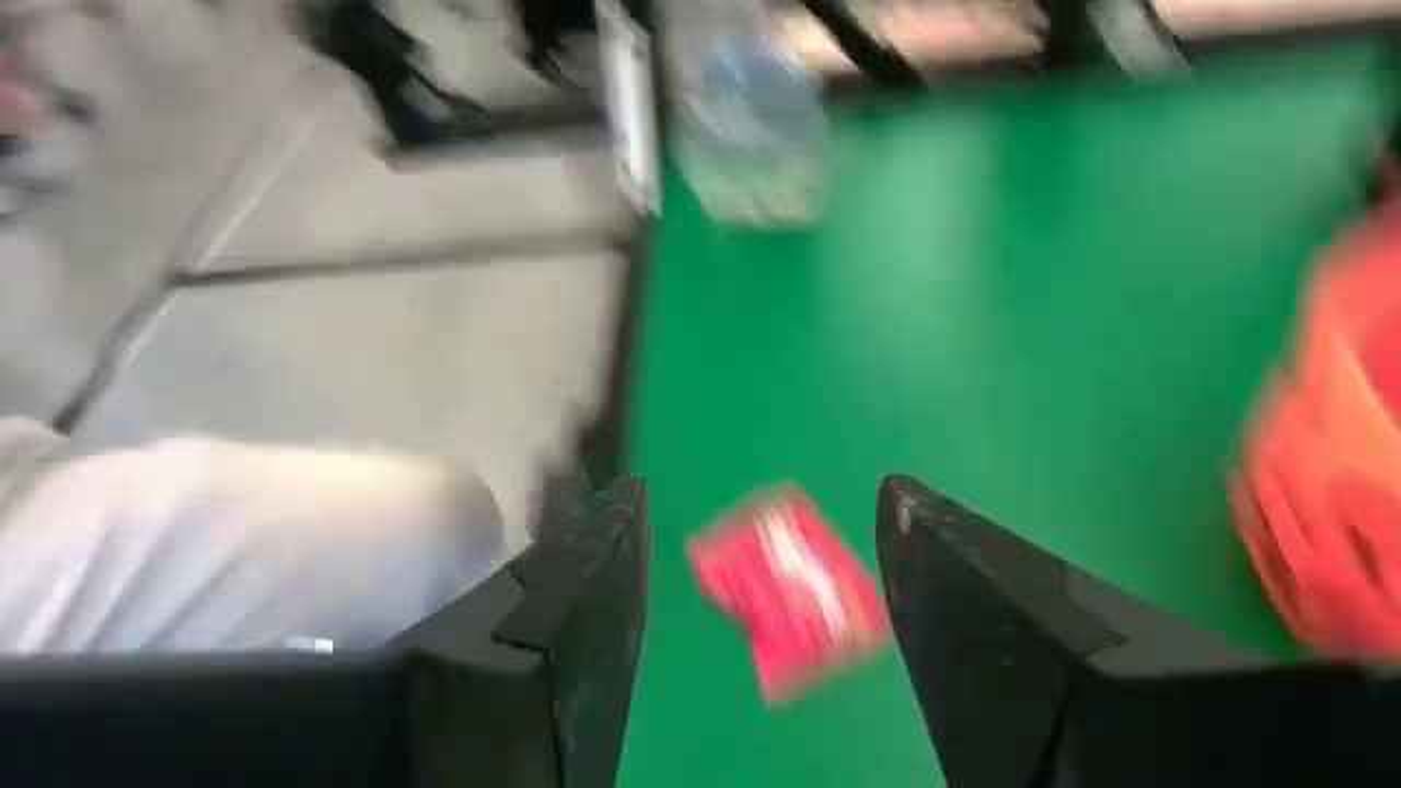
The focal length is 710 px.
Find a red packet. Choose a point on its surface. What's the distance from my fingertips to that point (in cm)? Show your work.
Where the fingertips would meet: at (768, 513), depth: about 10.9 cm
Red packet: at (780, 572), depth: about 35.5 cm
Forward = object depth - fingertip depth = 35.5 - 10.9 = 24.6 cm
Right of the fingertips: about 3.0 cm
Down from the fingertips: about 7.1 cm
Distance = sqrt(forward^2 + right^2 + down^2) = sqrt(24.6^2 + 3.0^2 + 7.1^2) = 25.8 cm
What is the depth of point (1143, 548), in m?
0.339
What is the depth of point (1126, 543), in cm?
34.1
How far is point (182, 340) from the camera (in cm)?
166.3
